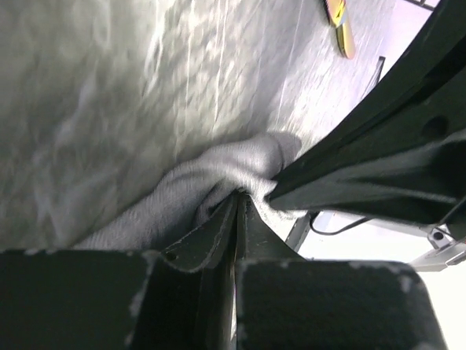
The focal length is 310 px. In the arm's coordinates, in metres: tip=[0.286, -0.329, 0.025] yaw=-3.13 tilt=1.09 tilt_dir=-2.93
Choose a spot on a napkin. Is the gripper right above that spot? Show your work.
Napkin: pixel (228, 169)
Where the gripper would land: (238, 199)
Error right in the image ≈ -0.009 m
Error up in the image ≈ 0.027 m
Image right, in the arm's axes = (cos(yaw), sin(yaw)) = (cos(-3.13), sin(-3.13)) = (-1.000, -0.012)
Image up, in the arm's axes = (-sin(yaw), cos(yaw)) = (0.012, -1.000)
Move = error right × image right + error up × image up = -0.009 × (-1.000, -0.012) + 0.027 × (0.012, -1.000) = (0.009, -0.027) m
Goal = tip + move = (0.286, -0.329) + (0.009, -0.027) = (0.295, -0.356) m
Length of the move = √(0.009² + (-0.027)²) = 0.028 m
Lined up (within 0.02 m)? 0.028 ≥ 0.02, so no
